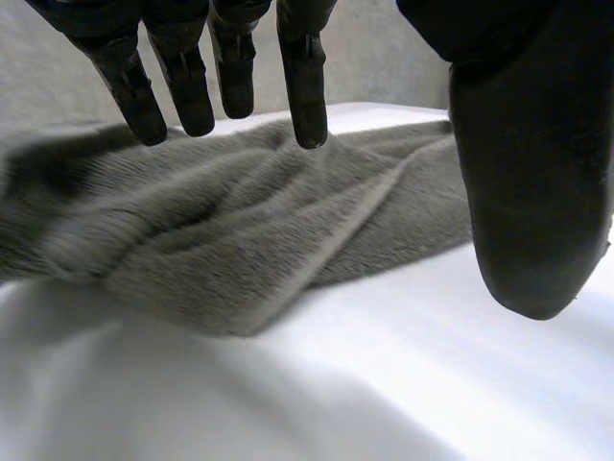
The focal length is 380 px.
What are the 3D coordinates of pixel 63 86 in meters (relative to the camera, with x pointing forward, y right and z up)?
(0.598, -0.391, 0.235)

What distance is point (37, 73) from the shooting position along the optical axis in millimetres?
572

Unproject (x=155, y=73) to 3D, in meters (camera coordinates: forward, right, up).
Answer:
(0.681, -0.277, 0.291)

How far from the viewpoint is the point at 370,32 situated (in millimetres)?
1004

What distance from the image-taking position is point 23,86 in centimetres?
56.6

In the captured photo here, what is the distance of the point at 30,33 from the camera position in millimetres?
552

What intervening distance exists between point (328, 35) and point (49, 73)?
23.95 inches

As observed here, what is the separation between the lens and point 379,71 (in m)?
1.072

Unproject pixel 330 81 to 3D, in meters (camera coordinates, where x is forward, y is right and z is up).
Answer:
(0.964, 0.058, 0.391)

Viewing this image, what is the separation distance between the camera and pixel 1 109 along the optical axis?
21.95 inches

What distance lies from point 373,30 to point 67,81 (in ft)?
2.485

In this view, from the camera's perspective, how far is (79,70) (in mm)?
605

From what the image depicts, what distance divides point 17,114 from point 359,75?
0.781 m

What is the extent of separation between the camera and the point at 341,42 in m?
0.948

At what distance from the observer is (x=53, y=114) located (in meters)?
0.601
